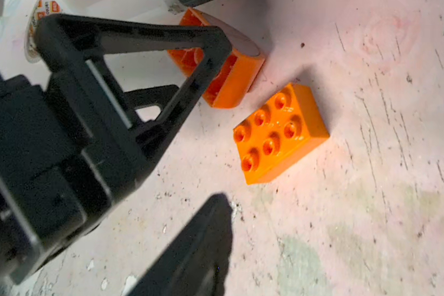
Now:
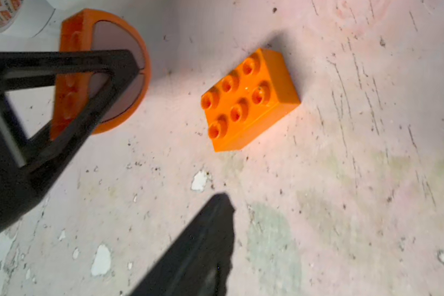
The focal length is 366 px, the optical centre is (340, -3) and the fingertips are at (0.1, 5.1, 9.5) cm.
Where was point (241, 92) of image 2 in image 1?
[273, 126]
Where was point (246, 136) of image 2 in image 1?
[276, 169]
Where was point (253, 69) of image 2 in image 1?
[284, 103]
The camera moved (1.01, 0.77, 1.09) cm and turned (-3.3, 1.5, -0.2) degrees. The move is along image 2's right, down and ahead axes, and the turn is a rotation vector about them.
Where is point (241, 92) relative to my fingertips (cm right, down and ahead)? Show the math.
Match in image 1: (273, 126)
Lens distortion: small
Corrected for the turn = (273, 126) rotated by (3.3, -1.5, 0.2) degrees = (264, 103)
Shift in x = 264 - 241 = 23 px
Pixels from centre = 264 - 340 = -76 px
Depth = (focal length × move right - pixels from centre × move ahead) / shift = (366 × 1.01 - (-76) × 1.09) / 23 = (369.66 - (-82.84)) / 23 = 452.5 / 23 = 19.7 cm
Right of the camera ≈ -5.3 cm
Down from the camera ≈ 4.8 cm
Offset = (right, down, depth) - fingertips = (-5.3, 4.8, 19.7) - (0.1, 5.1, 9.5) = (-5.4, -0.3, 10.2) cm
Between the fingers? no
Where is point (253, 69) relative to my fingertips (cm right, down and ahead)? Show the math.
Match in image 1: (284, 103)
Lens distortion: small
Corrected for the turn = (284, 103) rotated by (3.3, -1.5, 0.2) degrees = (275, 81)
Shift in x = 275 - 253 = 22 px
Pixels from centre = 275 - 340 = -65 px
Depth = (focal length × move right - pixels from centre × move ahead) / shift = (366 × 1.01 - (-65) × 1.09) / 22 = (369.66 - (-70.85)) / 22 = 440.51 / 22 = 20.0 cm
Right of the camera ≈ -4.8 cm
Down from the camera ≈ 3.7 cm
Offset = (right, down, depth) - fingertips = (-4.8, 3.7, 20.0) - (0.1, 5.1, 9.5) = (-4.9, -1.4, 10.5) cm
Between the fingers? no
